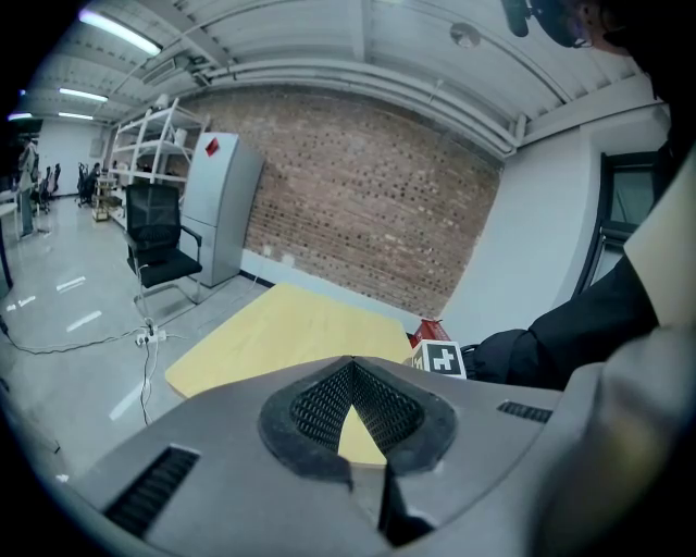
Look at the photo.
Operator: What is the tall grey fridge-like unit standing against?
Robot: It is standing against the brick wall.
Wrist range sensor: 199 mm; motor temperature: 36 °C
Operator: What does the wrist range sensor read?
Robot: The wrist range sensor reads 199 mm.
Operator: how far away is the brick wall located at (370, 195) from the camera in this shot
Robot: Measured from the camera, the brick wall located at (370, 195) is 1.56 m away.
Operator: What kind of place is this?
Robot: An indoor office or workshop space.
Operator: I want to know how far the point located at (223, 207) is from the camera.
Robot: By my estimate, the point located at (223, 207) is 1.20 m from the camera.
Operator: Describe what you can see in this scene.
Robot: A gripper with dark textured pads is in the foreground, with a pale wooden tabletop just beyond it. Behind are a brick wall, a tall grey unit, a black chair and white shelving on a shiny floor. A person's dark-sleeved arm comes in from the right, near a box with a black and white pattern.
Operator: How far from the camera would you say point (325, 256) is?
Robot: In camera coordinates, point (325, 256) has a depth of 1.78 m.
